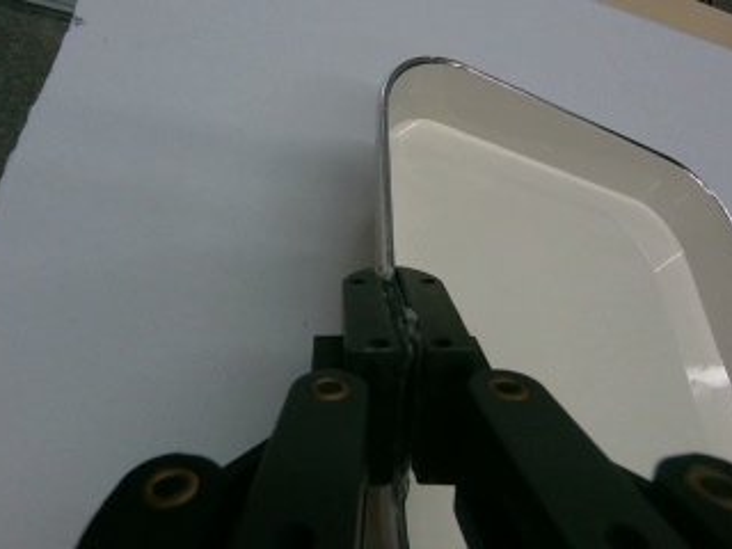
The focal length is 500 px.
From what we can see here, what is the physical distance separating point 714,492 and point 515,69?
0.214 m

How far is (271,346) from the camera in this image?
13.2 cm

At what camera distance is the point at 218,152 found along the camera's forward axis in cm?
15.3

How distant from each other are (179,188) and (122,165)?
0.017 meters

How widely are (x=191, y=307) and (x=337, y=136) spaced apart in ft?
0.265

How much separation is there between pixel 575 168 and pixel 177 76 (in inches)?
6.03

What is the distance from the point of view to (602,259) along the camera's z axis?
19.0 cm

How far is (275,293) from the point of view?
13.9 centimetres

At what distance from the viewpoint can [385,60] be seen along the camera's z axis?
202 mm

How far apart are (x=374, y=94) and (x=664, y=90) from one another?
0.183 meters

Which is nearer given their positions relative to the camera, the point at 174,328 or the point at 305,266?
the point at 174,328

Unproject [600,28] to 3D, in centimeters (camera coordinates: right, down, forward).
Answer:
(13.0, -13.7, 28.0)

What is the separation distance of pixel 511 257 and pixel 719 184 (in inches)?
5.94

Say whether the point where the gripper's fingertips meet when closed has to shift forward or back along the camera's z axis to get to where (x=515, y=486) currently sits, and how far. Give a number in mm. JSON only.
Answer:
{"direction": "back", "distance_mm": 57}

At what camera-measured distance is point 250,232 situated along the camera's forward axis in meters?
0.145

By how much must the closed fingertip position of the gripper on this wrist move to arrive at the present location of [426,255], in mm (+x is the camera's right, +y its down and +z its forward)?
(14, -14, 48)

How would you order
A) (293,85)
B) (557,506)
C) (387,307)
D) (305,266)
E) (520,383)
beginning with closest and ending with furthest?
(557,506) < (520,383) < (387,307) < (305,266) < (293,85)

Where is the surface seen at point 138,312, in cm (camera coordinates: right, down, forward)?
(-5.8, 1.0, 12.4)

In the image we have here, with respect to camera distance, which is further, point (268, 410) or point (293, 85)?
point (293, 85)

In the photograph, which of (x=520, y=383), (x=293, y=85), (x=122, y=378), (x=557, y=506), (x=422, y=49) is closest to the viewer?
(x=557, y=506)

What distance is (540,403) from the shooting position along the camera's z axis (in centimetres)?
6.7

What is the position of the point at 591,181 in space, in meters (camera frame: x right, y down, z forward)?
(0.092, -0.038, 0.206)

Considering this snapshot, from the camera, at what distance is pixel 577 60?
0.256m

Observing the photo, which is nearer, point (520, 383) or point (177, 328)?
point (520, 383)

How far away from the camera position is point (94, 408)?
11.1 centimetres

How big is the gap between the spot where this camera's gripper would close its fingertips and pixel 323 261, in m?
0.042

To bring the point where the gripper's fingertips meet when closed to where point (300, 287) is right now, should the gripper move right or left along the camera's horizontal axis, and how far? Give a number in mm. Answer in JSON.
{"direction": "left", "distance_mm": 24}
